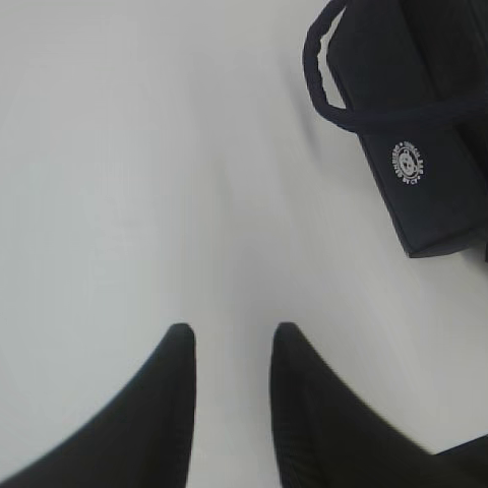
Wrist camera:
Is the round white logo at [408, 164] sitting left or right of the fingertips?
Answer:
Right
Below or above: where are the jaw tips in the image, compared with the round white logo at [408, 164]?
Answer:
Below
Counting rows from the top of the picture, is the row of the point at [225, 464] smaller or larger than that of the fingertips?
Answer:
Larger
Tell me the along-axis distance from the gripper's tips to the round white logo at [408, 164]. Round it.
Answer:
0.28 m
